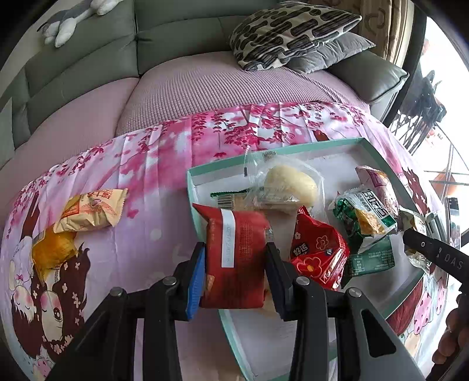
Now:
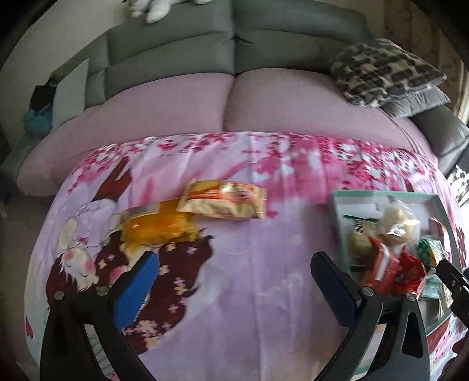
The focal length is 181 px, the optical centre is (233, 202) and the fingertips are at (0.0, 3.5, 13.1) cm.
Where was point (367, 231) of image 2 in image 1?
[238, 206]
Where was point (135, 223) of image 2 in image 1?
[34, 252]
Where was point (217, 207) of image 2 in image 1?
[78, 221]
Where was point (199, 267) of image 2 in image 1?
[84, 280]
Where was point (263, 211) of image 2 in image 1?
[120, 213]
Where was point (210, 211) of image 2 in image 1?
[76, 226]
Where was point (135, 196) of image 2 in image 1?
[41, 227]
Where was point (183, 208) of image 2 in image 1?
[57, 229]
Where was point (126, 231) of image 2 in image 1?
[35, 261]
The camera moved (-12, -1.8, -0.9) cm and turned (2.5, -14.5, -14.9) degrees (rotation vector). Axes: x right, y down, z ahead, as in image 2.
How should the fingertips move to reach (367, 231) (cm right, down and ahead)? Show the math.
In image 1: (238, 206)
Lens distortion: too large to triangulate
Depth ≈ 17.6 cm
Right of the camera ≈ 16.6 cm
Down from the camera ≈ 3.6 cm
Offset = (right, down, depth) - fingertips = (16.6, 3.6, 17.6) - (0.0, 3.5, 13.1) = (16.6, 0.1, 4.5) cm
Would closing now pinch that exact spot? no
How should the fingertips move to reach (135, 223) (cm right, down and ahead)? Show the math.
In image 1: (34, 252)
Lens distortion: too large to triangulate
Depth ≈ 18.5 cm
Right of the camera ≈ -11.3 cm
Down from the camera ≈ 2.5 cm
Offset = (right, down, depth) - fingertips = (-11.3, 2.5, 18.5) - (0.0, 3.5, 13.1) = (-11.3, -1.0, 5.4) cm
Would closing now pinch that exact spot? no
